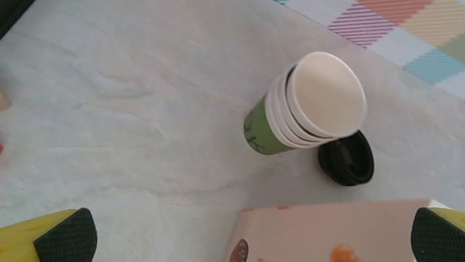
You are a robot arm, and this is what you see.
Is the fingertip distance to the black lid shorter than 30 cm? True or false?

False

Robot, how far forward along the approach axis is the mint-green cup from your fingertips? [centimeters] Number only.

25.8

Gripper needs to go left or right to reach the mint-green cup?

right

